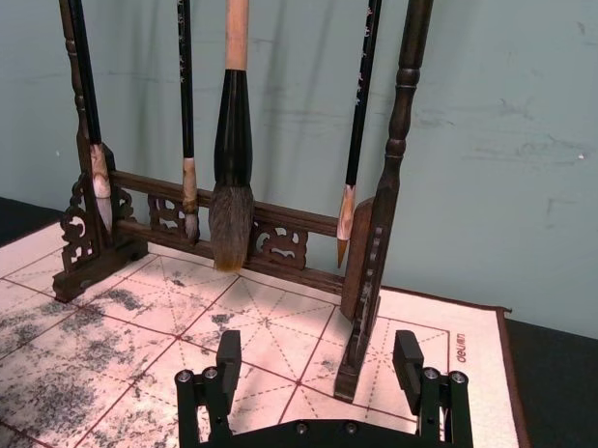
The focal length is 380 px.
Find the distance between pixel (x=367, y=353) and the camera. Report lengths in metres. Round it. Reply in plain English. Answer: Pixel (x=367, y=353) has a depth from the camera of 0.29 m.
How far is pixel (x=197, y=154) from where the picture was taken in metres? Round it. Reply in plain English. Answer: Pixel (x=197, y=154) sits 0.41 m from the camera.
pixel (x=451, y=189) vs pixel (x=146, y=150), which is further away
Reply in plain English. Answer: Between pixel (x=451, y=189) and pixel (x=146, y=150), the greater distance from the camera belongs to pixel (x=146, y=150).
the camera and pixel (x=355, y=309) more than 0.2 m apart? True or false? Answer: True
